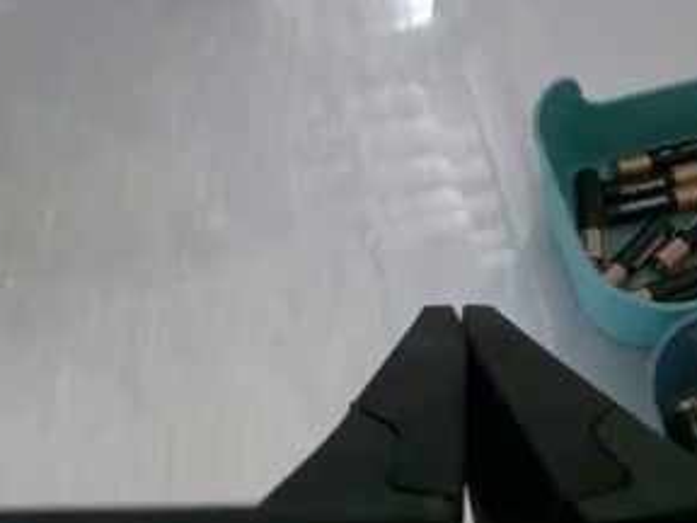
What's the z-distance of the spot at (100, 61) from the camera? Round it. That's 42 cm.
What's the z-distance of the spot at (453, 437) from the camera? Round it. That's 7 cm.
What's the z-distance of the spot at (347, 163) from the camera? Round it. That's 36 cm.
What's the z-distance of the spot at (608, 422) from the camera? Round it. That's 7 cm.
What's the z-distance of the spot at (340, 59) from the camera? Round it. That's 39 cm.
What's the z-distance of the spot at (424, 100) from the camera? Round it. That's 37 cm.
